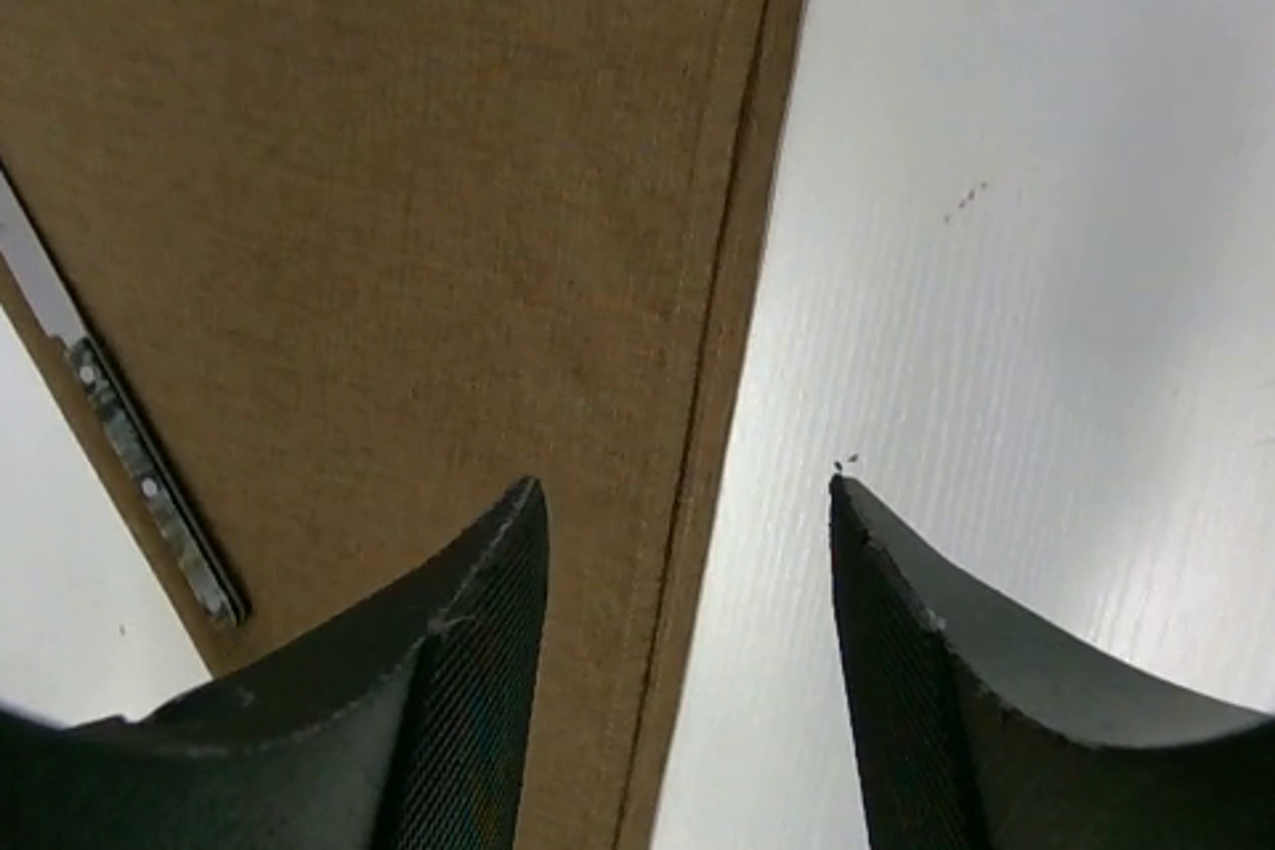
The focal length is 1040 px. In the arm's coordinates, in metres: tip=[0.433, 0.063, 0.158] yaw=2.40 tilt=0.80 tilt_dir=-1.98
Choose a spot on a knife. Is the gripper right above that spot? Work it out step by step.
Knife: at (22, 248)
Going straight down, the gripper lands at: (855, 353)
Offset right in the picture ≈ -0.306 m
Offset up in the picture ≈ 0.028 m
Picture right, in the arm's axes = (cos(yaw), sin(yaw)) = (cos(2.40), sin(2.40)) = (-0.737, 0.675)
Picture up, in the arm's axes = (-sin(yaw), cos(yaw)) = (-0.675, -0.737)
Move = offset right · picture right + offset up · picture up = -0.306 · (-0.737, 0.675) + 0.028 · (-0.675, -0.737) = (0.207, -0.227) m
New position = tip + move = (0.433, 0.063) + (0.207, -0.227) = (0.640, -0.164) m
Length of the move = √(0.207² + (-0.227)²) = 0.307 m
Lined up (within 0.02 m)? 0.307 ≥ 0.02, so no
